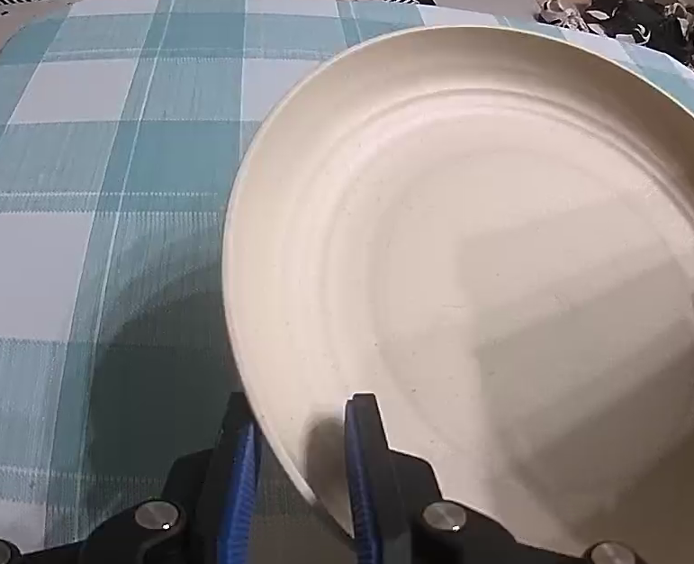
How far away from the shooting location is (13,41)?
0.398 meters

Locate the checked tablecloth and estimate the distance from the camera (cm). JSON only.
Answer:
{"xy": [68, 205], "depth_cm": 29.8}

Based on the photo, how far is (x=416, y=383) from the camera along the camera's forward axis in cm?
14.7

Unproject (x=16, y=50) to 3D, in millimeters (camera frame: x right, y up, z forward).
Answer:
(-287, 203, 388)

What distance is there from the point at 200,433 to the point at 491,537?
188 mm

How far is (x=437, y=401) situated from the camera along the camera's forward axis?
0.146 metres

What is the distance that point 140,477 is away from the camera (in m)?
0.217

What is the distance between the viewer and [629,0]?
1887mm

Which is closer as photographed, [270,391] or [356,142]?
[270,391]

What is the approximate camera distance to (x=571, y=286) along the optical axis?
163 mm

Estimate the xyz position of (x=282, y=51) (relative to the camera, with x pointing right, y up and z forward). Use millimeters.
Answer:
(-52, 190, 425)

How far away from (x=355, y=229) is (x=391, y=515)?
0.097 m

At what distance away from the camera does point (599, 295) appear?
163 millimetres

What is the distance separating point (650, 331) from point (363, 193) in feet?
0.343

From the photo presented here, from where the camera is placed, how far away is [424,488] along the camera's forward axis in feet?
0.282

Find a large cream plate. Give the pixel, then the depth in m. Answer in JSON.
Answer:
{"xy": [509, 295], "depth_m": 0.161}

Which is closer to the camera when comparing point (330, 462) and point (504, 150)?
point (330, 462)

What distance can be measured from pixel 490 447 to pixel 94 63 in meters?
0.407

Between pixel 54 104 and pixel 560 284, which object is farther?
pixel 54 104
